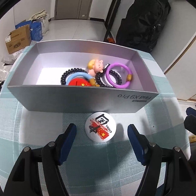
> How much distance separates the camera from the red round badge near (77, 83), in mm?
About 134 millimeters from the camera.
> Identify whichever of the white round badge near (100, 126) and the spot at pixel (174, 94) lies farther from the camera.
The spot at pixel (174, 94).
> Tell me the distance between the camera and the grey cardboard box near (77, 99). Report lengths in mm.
Depth: 97 millimeters.
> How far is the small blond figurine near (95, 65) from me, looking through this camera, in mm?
Somewhere near 149 millimeters.
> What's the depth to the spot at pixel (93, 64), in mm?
It's about 149 millimeters away.
